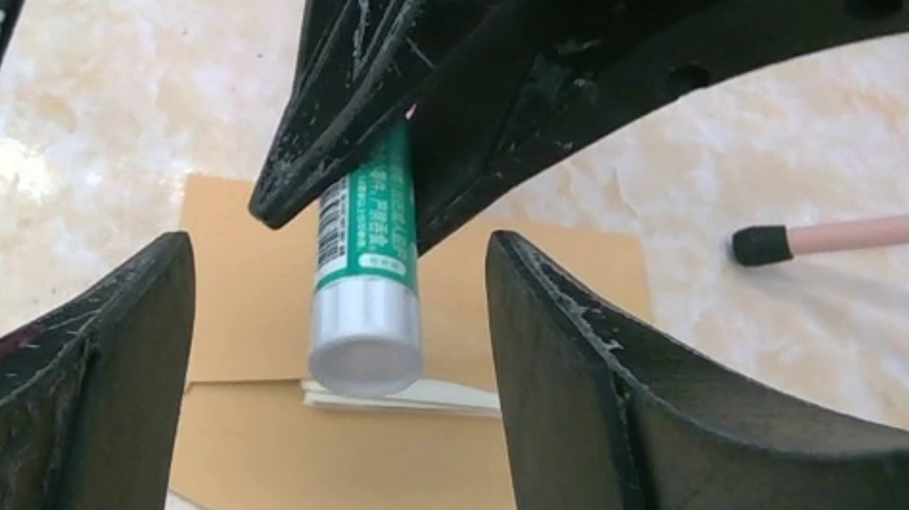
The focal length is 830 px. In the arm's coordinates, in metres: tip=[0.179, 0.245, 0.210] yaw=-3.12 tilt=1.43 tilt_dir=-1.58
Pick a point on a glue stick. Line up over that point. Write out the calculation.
Glue stick: at (365, 363)
Where the gripper would land: (340, 254)
Gap right in the picture ≈ 0.005 m
Gap up in the picture ≈ -0.020 m
Picture right, in the arm's axes = (cos(yaw), sin(yaw)) = (cos(-3.12), sin(-3.12)) = (-1.000, -0.022)
Picture up, in the arm's axes = (-sin(yaw), cos(yaw)) = (0.022, -1.000)
Move = gap right * picture right + gap up * picture up = 0.005 * (-1.000, -0.022) + (-0.020) * (0.022, -1.000) = (-0.005, 0.020) m
Goal = tip + move = (0.179, 0.245) + (-0.005, 0.020) = (0.174, 0.265) m
Length of the move = sqrt((-0.005)^2 + 0.020^2) = 0.021 m
Lined up already (within 0.02 m)? 0.021 >= 0.02, so no
